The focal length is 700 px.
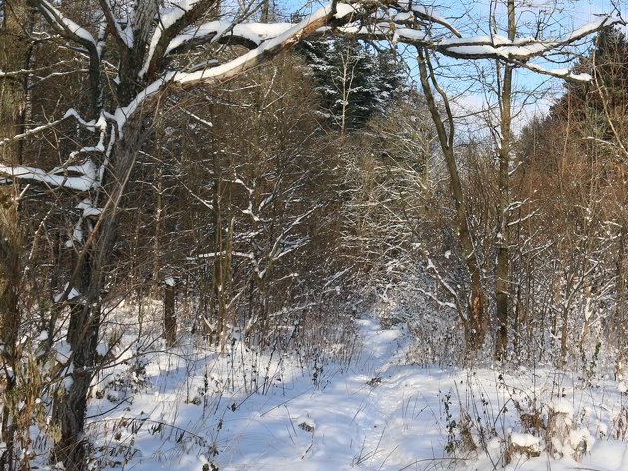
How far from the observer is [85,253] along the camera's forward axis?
3.38 m

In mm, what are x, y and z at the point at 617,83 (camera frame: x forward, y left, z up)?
(11488, -5309, 2655)

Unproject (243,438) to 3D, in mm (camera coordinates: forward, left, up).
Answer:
(5350, 500, -1476)

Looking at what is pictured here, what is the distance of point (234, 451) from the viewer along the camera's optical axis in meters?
5.00

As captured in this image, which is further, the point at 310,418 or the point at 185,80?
the point at 310,418

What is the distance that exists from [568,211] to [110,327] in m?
6.87

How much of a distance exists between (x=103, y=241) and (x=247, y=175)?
10.1 m

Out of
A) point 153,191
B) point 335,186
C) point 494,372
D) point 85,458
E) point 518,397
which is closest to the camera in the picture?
point 85,458

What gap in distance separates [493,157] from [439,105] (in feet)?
8.32

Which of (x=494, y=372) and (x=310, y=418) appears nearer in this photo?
(x=310, y=418)

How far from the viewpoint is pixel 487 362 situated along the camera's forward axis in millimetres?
9811

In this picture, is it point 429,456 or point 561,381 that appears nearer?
point 429,456

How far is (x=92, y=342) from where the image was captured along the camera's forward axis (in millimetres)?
3888

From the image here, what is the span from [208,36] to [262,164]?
8.99 metres

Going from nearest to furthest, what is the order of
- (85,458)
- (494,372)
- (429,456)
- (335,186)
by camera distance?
(85,458)
(429,456)
(494,372)
(335,186)

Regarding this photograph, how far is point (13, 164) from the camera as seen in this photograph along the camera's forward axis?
575 centimetres

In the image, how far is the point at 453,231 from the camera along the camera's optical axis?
40.2 ft

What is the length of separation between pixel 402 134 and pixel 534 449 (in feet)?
49.5

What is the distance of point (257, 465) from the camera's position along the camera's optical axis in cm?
474

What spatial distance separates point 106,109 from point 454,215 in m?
8.72

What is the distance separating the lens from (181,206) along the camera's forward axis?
48.7ft

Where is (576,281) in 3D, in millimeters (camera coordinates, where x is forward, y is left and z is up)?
(10837, -4206, -753)

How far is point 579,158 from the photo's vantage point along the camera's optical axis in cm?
1044
